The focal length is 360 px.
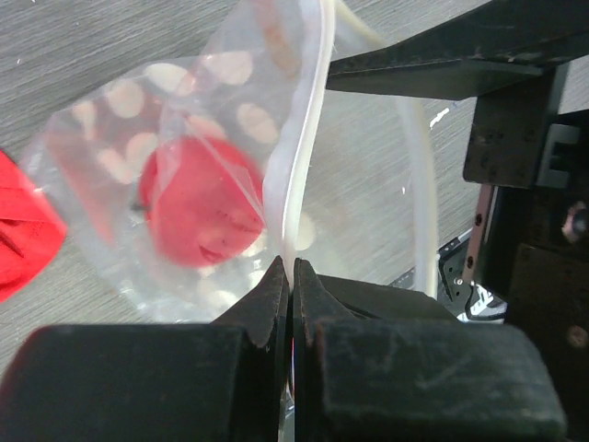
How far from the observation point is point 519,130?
129 mm

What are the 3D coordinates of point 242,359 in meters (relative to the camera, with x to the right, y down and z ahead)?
(-0.006, 0.015, 0.040)

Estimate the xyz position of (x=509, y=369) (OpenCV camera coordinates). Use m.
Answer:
(0.019, 0.013, 0.032)

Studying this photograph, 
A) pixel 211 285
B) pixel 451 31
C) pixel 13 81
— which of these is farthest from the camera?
pixel 211 285

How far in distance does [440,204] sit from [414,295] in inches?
11.74

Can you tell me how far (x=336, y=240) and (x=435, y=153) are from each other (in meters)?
0.157

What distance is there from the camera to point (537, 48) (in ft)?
0.319

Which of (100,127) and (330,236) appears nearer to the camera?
(100,127)

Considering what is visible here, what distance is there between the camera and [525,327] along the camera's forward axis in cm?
11.5

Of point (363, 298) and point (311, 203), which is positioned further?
point (311, 203)

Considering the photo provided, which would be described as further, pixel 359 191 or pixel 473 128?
pixel 359 191

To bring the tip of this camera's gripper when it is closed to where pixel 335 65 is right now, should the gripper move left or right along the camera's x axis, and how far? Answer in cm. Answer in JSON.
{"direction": "right", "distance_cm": 1.8}

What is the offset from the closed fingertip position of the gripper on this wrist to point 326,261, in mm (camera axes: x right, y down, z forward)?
(36, 25, 239)

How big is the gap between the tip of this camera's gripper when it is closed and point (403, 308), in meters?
0.052

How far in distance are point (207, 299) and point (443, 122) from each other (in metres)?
0.320

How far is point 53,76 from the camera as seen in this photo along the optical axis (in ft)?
0.850

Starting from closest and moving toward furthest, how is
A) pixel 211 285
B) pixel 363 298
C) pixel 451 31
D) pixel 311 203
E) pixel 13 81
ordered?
pixel 451 31, pixel 363 298, pixel 13 81, pixel 211 285, pixel 311 203

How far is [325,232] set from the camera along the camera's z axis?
0.380 metres

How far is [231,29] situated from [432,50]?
8.98 inches

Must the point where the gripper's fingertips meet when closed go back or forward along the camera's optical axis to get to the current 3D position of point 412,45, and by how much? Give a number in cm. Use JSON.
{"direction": "back", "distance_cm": 2.8}

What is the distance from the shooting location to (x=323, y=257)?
38.6 cm

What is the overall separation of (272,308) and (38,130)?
0.871 ft

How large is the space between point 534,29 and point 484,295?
473mm

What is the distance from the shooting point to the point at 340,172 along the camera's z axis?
1.218 ft

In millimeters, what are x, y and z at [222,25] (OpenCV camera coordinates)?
(-60, -162, 295)

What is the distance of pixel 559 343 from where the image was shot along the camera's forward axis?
101 mm

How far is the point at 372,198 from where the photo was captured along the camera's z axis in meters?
0.394
